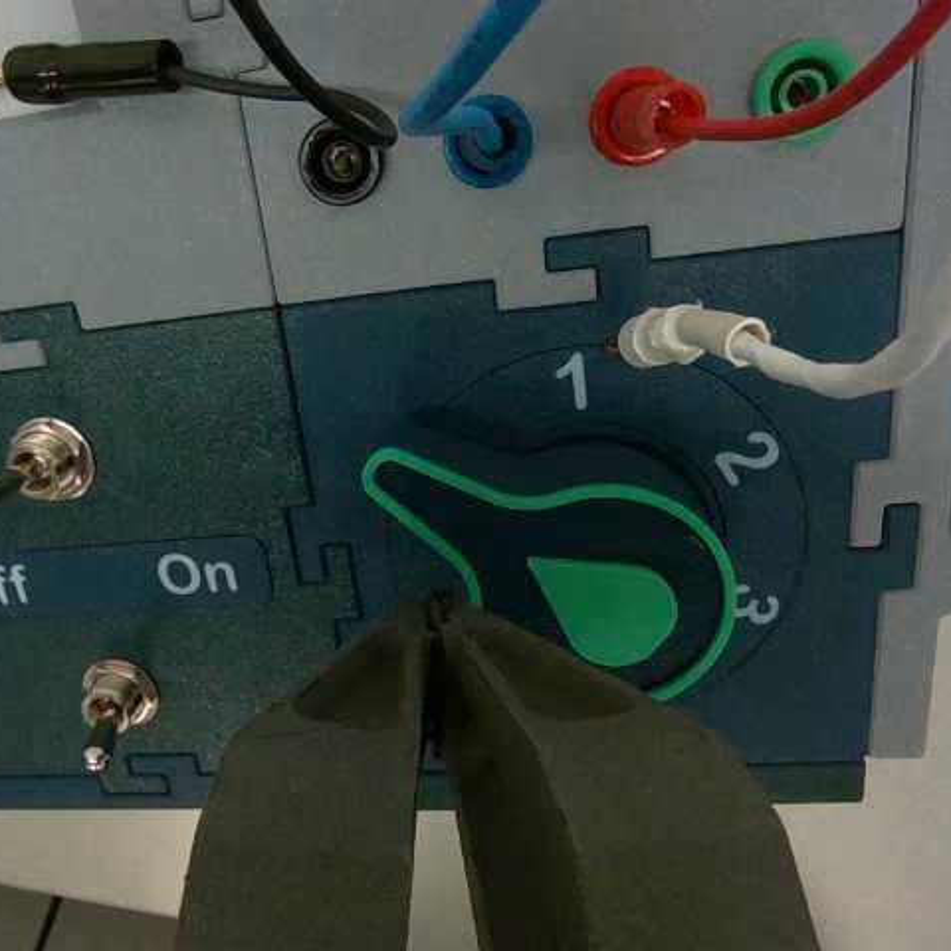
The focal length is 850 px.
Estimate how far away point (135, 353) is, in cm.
15.3
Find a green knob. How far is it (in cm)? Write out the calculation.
Position in the image: (605, 613)
Endpoints: (381, 450), (732, 633)
Apparent size = √((732 − 381)² + (633 − 450)²) = 396 px
Actual size ≈ 6.3 cm
Distance from the camera = focal length × actual size ÷ apparent size = 850 × 6.3 ÷ 396 = 13.5 cm
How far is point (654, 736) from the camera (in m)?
0.084
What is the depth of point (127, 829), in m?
0.316
